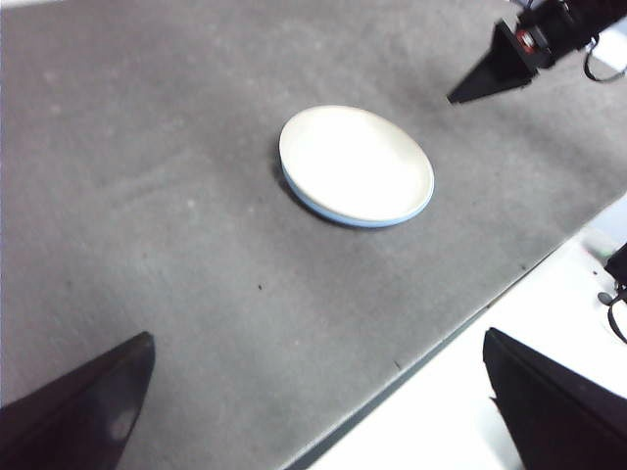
Operator: Looking at the white plate, how wide is it, in cm?
Robot: 19.8 centimetres
Operator: Find the distance between the white plate and the camera. (Unit: cm)
Robot: 58.2 centimetres
